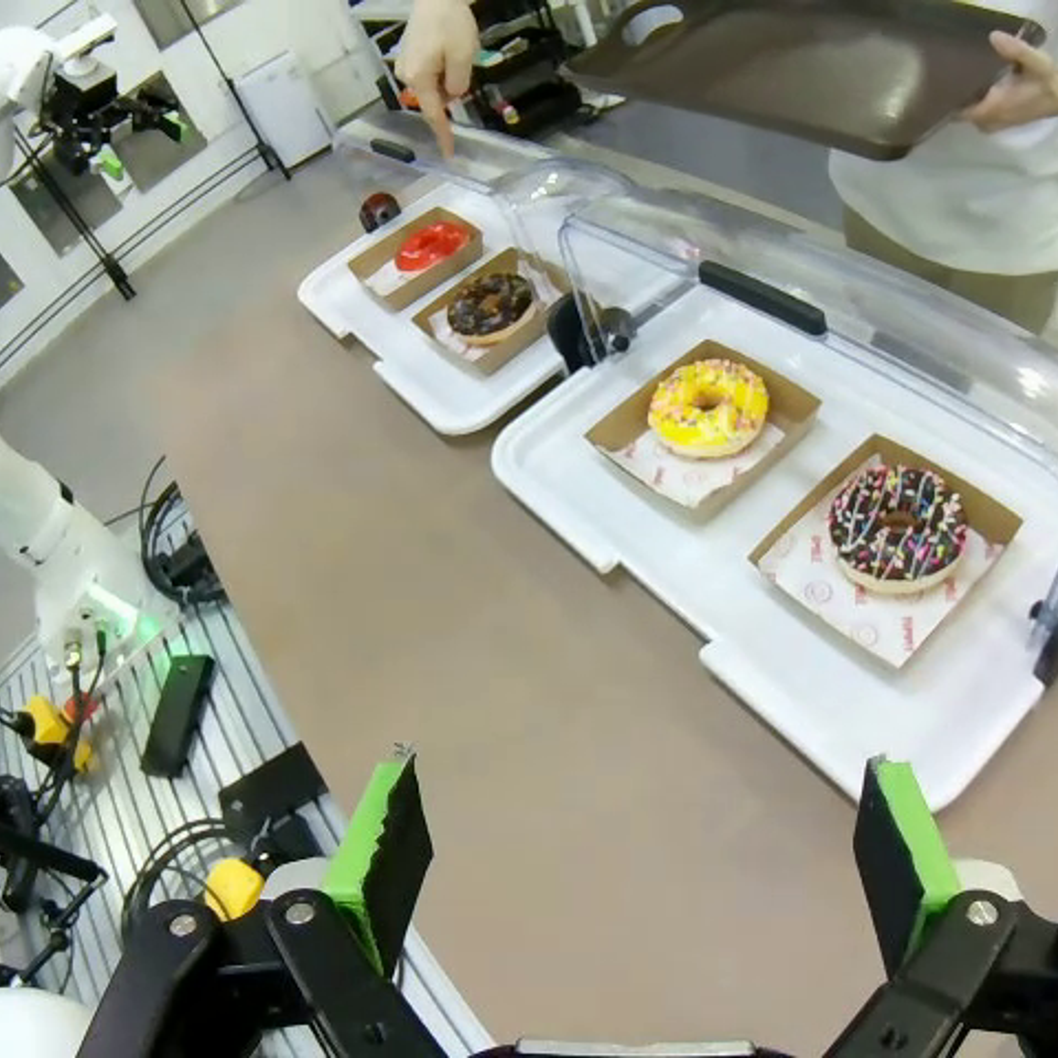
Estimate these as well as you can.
gripper opening for the yellow donut at pixel (710, 406) (inches) = 3.6
the sprinkled donut at pixel (895, 519) / the yellow donut at pixel (710, 406) distance (inches) = 7.4
the black handle at pixel (759, 296) depth from viewpoint (inches) = 16.5
